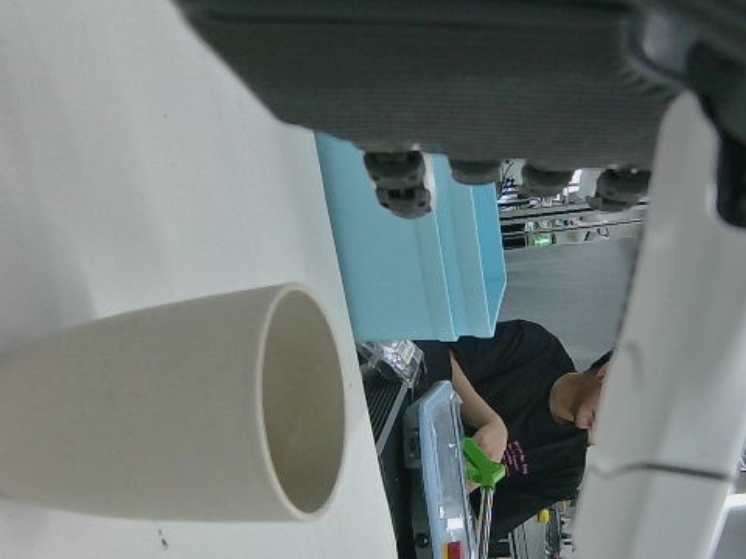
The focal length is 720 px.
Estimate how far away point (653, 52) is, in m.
0.074
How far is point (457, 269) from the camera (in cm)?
59.9
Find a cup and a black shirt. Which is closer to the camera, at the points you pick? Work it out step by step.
Cup: pixel (195, 410), depth ≈ 20.2 cm
Black shirt: pixel (512, 368), depth ≈ 174.2 cm
Comparison: 20.2 < 174.2
Closer to the camera: cup
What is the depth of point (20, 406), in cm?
22.0
